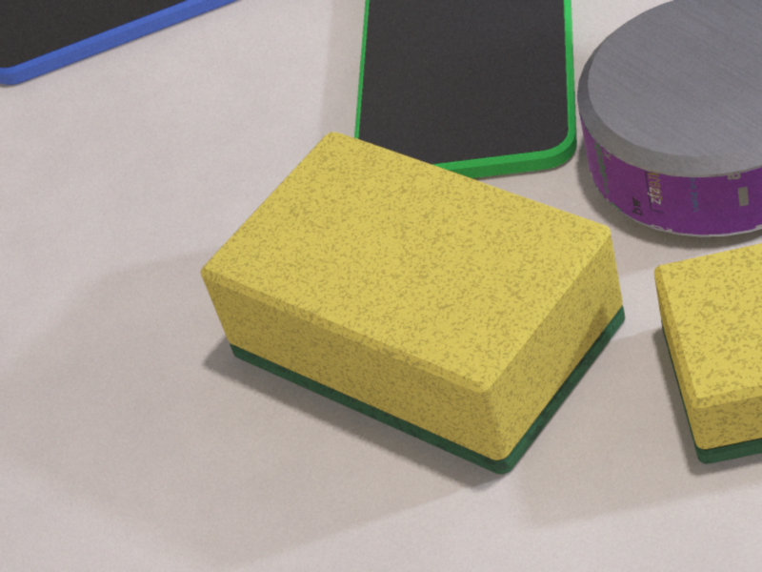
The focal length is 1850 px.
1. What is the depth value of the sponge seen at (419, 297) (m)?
about 0.533 meters
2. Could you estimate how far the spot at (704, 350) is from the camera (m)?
about 0.514 meters
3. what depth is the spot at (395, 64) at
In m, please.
about 0.657 meters
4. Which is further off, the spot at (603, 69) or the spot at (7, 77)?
the spot at (7, 77)
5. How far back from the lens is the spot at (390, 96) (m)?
about 0.646 meters
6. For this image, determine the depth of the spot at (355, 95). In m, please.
about 0.663 meters
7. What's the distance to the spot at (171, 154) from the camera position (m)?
about 0.662 meters
